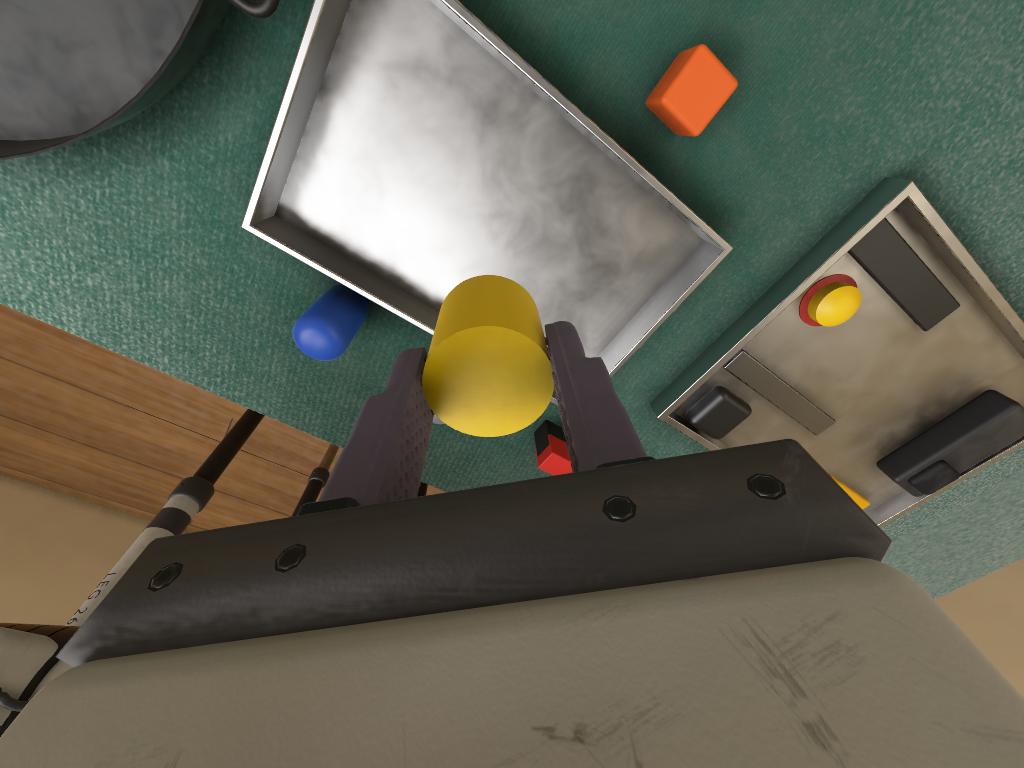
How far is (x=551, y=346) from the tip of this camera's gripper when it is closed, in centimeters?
3.1

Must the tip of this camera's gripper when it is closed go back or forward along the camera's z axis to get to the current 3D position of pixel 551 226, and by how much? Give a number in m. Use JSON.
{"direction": "forward", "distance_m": 0.294}

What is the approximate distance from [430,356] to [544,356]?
1.43 inches

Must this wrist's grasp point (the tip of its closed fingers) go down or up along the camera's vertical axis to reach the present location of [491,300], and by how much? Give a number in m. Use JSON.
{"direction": "up", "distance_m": 0.020}

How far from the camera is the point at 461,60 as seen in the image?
1.200ft

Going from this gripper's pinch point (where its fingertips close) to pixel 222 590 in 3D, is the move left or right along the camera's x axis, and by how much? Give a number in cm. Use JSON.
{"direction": "left", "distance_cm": 3.4}

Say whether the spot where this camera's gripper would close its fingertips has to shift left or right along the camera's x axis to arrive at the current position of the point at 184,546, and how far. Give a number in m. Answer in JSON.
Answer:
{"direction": "left", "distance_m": 0.047}

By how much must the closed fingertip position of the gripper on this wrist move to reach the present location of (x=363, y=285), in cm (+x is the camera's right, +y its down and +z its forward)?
(-15.1, -9.6, 28.0)

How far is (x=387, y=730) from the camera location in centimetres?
4.1

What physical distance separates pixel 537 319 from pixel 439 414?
0.05m

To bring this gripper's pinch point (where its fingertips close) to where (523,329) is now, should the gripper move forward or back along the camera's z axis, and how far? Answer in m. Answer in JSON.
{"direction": "back", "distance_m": 0.023}

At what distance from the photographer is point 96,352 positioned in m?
1.31

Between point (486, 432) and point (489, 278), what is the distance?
0.06 m

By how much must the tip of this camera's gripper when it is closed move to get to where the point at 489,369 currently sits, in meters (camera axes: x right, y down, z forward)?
(0.001, 0.005, -0.020)

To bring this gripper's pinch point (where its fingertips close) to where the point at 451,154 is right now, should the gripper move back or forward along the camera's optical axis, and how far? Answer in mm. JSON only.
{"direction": "forward", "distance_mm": 253}

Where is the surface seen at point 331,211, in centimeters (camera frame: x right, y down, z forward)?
(-19.2, -18.3, 42.9)

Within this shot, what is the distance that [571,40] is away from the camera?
36.6cm

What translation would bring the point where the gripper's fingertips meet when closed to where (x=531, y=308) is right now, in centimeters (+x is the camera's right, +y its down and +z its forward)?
(1.6, -1.9, 0.3)

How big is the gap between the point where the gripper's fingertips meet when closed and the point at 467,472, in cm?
52.6

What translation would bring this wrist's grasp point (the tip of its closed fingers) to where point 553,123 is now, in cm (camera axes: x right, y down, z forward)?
(4.9, -24.5, 24.2)
